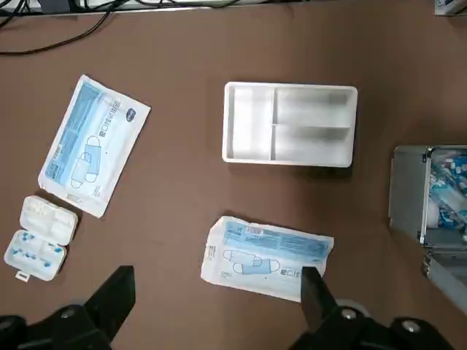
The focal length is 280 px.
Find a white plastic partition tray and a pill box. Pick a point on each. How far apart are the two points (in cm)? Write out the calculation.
White plastic partition tray: at (287, 124), depth ≈ 53.7 cm
Pill box: at (36, 251), depth ≈ 58.6 cm
Offset across the image ≈ 57.4 cm
Depth offset = 58.6 − 53.7 = 4.9 cm
Straight-line distance = √(offset across the image² + depth offset²) = √(57.4² + 4.9²) = 57.6 cm
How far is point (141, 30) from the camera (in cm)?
53.6
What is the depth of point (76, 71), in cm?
55.0
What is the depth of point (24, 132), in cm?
56.8
